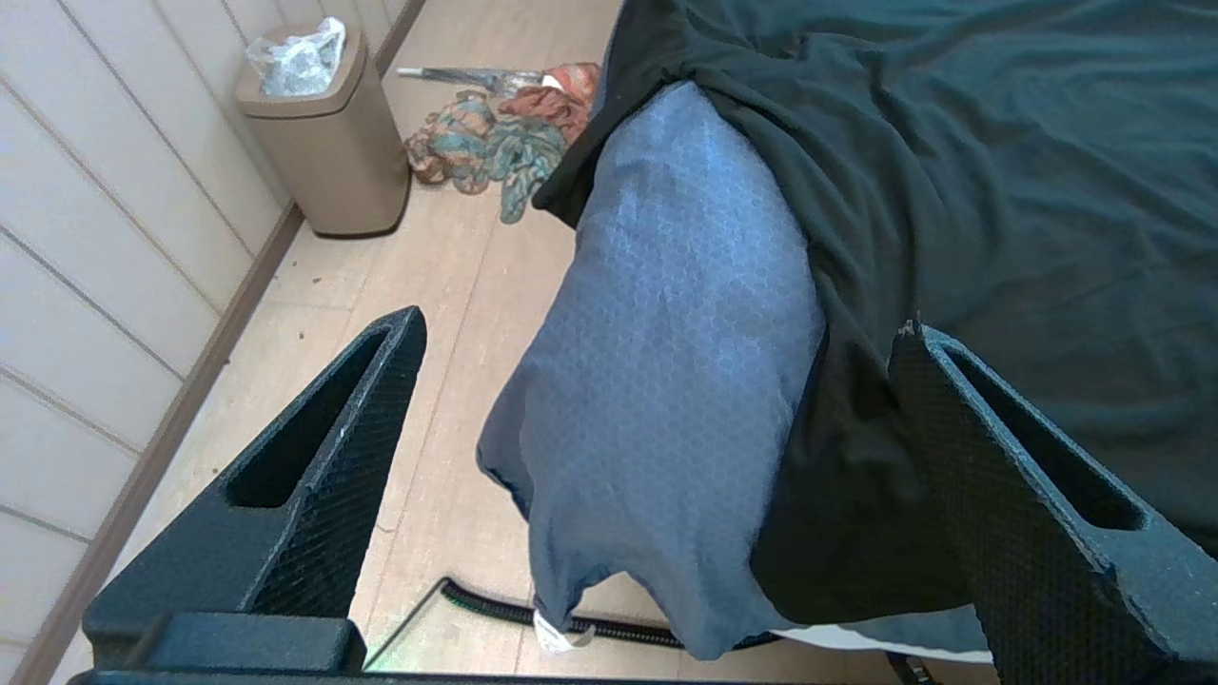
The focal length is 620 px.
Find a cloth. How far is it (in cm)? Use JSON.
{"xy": [640, 417], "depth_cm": 32.7}
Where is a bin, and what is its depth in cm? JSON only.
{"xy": [327, 131], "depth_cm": 97.4}
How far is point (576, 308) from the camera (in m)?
0.365
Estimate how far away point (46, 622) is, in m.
0.814
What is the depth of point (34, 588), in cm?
79.2
